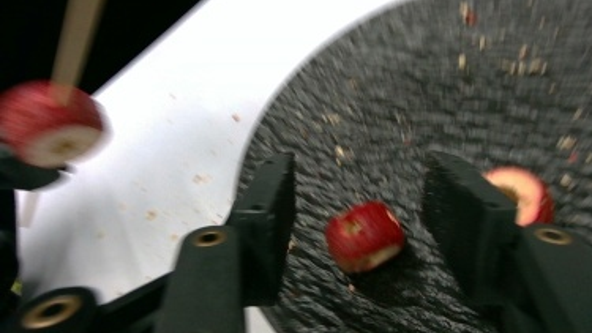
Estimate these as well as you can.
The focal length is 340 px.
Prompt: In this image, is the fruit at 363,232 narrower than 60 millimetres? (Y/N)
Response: Y

